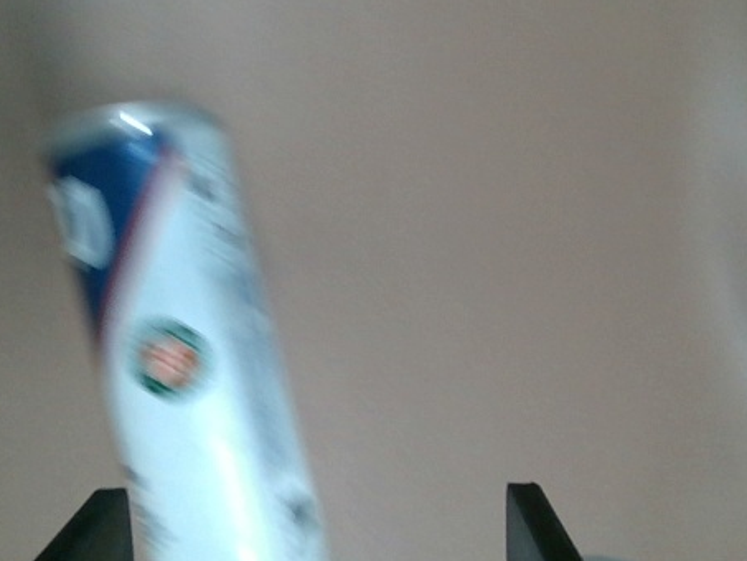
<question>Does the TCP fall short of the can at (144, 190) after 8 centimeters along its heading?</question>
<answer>Yes.</answer>
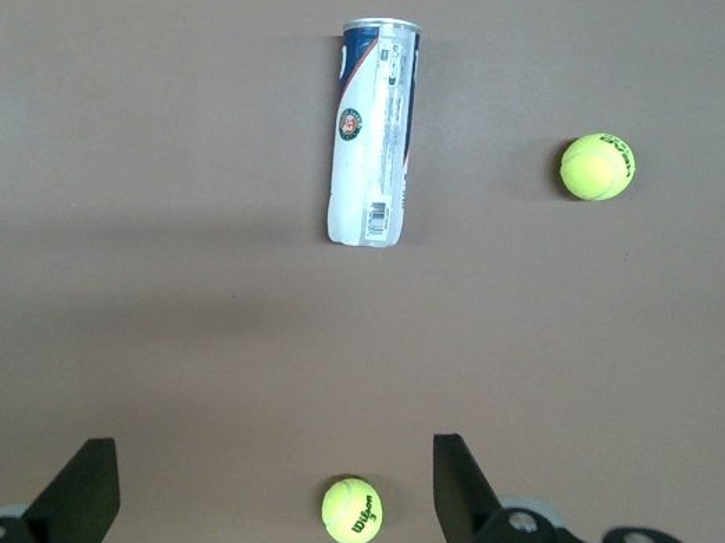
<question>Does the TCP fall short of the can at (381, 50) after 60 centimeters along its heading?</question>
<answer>No.</answer>
